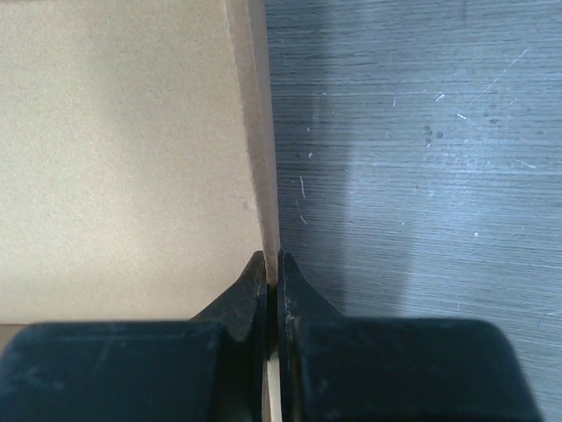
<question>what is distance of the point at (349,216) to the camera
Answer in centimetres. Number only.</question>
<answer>25.2</answer>
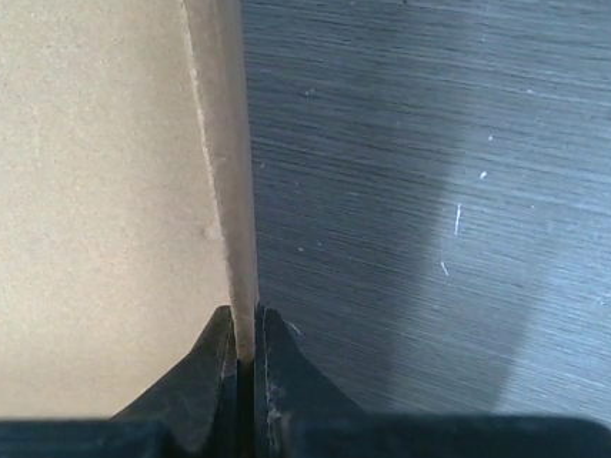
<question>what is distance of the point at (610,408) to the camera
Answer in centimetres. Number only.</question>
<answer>28.7</answer>
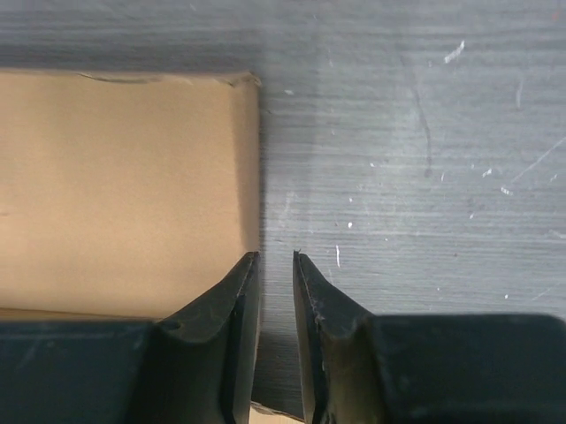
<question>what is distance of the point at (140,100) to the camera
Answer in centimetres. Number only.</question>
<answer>20.0</answer>
